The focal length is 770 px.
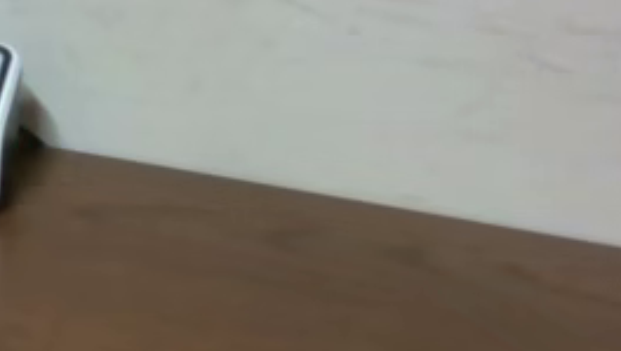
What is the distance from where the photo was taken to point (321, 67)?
565 mm

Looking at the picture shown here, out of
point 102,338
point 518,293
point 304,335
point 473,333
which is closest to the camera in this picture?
point 102,338

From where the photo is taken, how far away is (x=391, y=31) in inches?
21.90

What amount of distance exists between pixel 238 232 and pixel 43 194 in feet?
0.458

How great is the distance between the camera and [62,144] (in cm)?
58.8

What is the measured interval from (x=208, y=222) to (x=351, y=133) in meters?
0.128

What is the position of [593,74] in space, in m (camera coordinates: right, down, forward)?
(0.179, -0.063, 0.567)

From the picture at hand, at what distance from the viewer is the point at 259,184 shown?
0.602m

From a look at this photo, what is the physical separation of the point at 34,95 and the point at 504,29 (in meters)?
0.335

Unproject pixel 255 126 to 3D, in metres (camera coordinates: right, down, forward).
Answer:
(-0.043, -0.036, 0.582)

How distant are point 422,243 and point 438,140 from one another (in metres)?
0.077

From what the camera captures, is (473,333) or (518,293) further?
(518,293)

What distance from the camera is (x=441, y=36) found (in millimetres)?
558

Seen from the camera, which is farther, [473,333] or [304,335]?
[473,333]

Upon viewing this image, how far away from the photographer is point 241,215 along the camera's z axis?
1.799 feet

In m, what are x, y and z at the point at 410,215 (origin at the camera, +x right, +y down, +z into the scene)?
(0.071, 0.031, 0.604)

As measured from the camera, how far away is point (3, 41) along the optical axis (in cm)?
55.7

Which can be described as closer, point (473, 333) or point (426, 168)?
point (473, 333)

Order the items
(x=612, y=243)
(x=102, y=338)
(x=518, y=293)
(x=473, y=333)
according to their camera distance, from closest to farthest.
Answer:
(x=102, y=338), (x=473, y=333), (x=518, y=293), (x=612, y=243)

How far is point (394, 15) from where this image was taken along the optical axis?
552 millimetres

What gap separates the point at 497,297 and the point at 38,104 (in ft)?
1.169

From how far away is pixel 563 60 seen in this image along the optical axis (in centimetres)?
56.4

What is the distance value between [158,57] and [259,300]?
0.691ft
